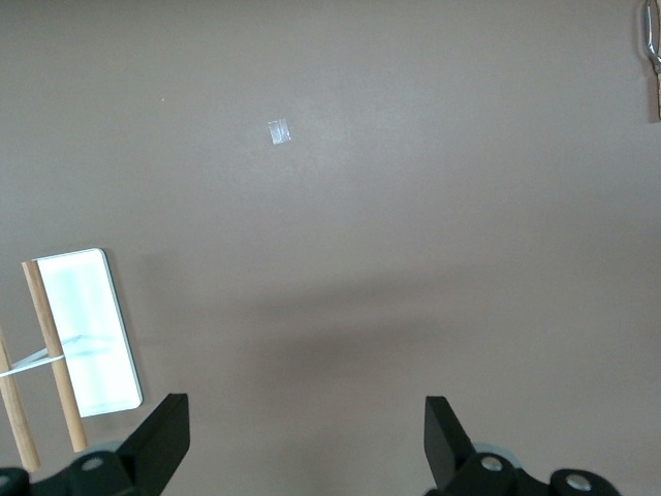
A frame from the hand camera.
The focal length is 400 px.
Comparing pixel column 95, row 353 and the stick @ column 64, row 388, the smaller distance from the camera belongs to the stick @ column 64, row 388.
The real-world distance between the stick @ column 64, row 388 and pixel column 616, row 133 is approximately 78.1 cm.
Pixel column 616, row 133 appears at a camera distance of 54.3 cm.
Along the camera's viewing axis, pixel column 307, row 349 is 58.5 cm out.
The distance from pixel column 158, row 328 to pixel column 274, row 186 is 26.7 cm.
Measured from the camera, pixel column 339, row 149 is 54.8 cm away.
